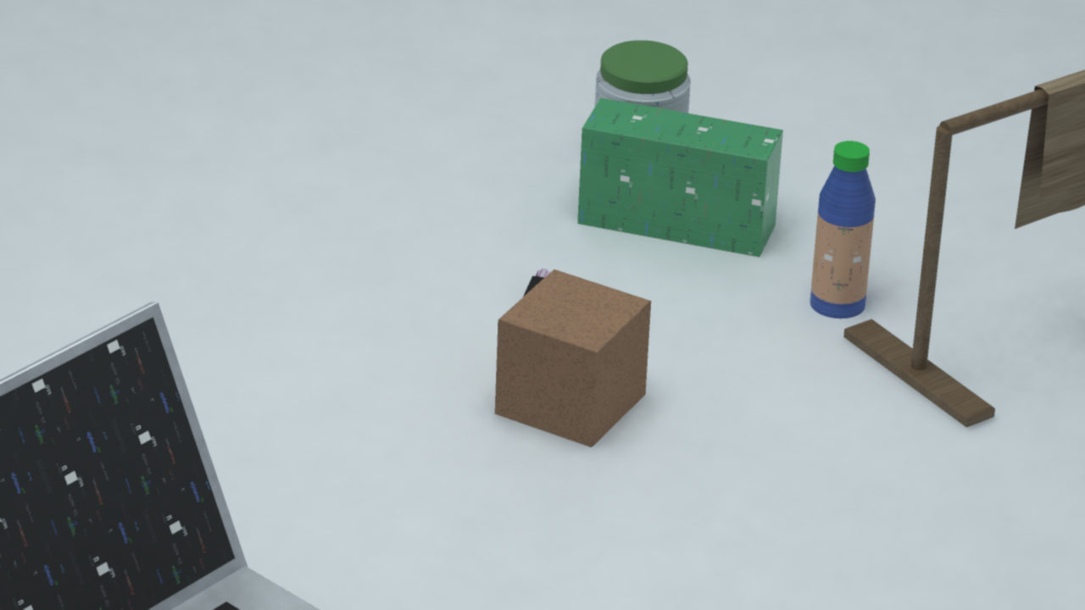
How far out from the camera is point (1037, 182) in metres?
2.982

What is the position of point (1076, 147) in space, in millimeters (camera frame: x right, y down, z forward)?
(438, -129, 2955)

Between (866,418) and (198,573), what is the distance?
0.590m

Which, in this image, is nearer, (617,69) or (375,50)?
(617,69)

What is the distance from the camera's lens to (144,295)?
3.059 meters

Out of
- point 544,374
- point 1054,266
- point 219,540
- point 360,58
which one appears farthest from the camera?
point 360,58

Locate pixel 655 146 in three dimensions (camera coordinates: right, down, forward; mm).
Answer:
(98, -138, 3120)

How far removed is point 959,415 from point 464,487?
1.366ft

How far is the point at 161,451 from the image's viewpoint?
2663mm

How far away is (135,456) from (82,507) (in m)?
0.060

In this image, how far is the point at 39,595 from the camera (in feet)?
8.479

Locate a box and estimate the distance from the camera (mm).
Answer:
[572, 357], 2854 mm

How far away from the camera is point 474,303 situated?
3.066 m

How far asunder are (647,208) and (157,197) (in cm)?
43.6

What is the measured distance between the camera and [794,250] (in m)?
3.160

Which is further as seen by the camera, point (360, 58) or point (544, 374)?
point (360, 58)

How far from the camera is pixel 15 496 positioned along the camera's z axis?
257.2 centimetres

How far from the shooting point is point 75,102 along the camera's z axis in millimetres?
3338
